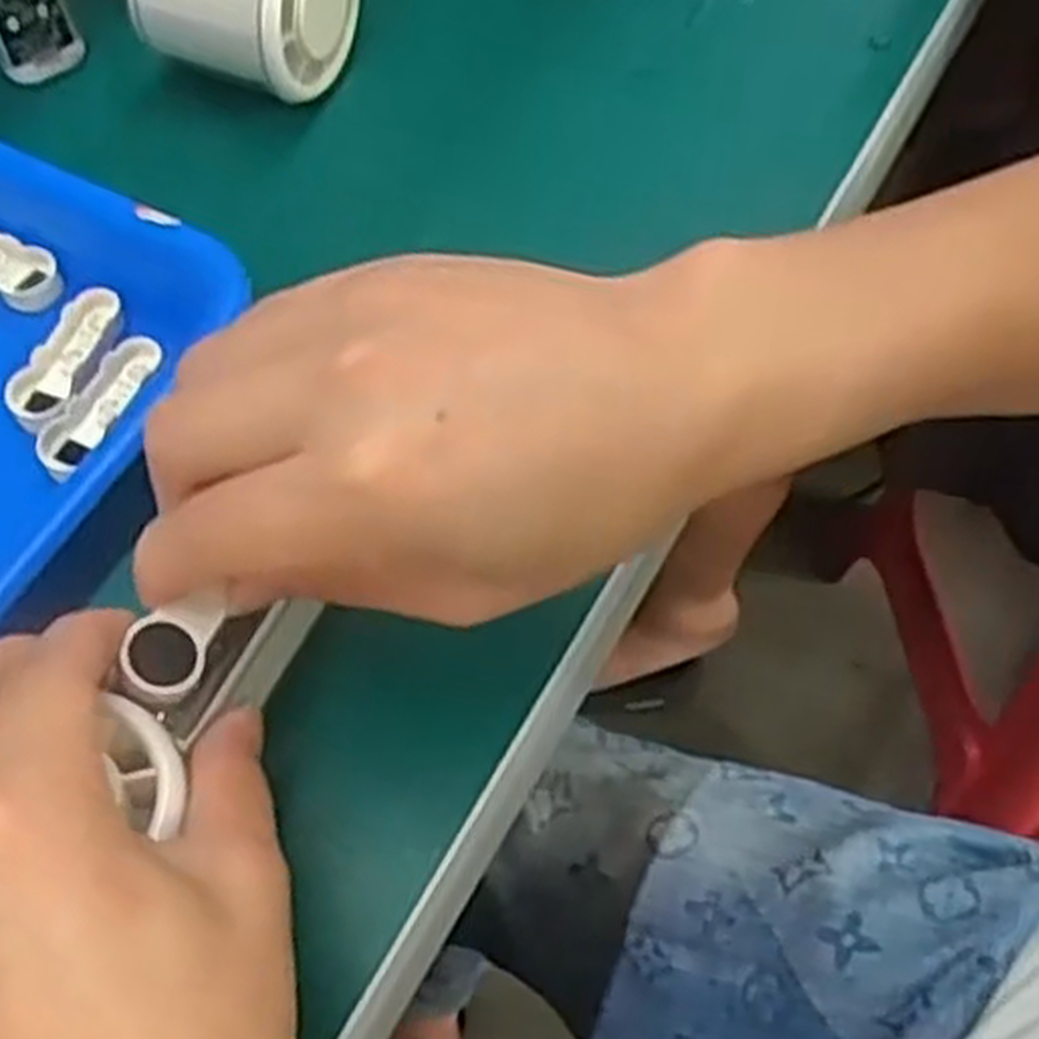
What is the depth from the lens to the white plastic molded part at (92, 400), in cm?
38.2
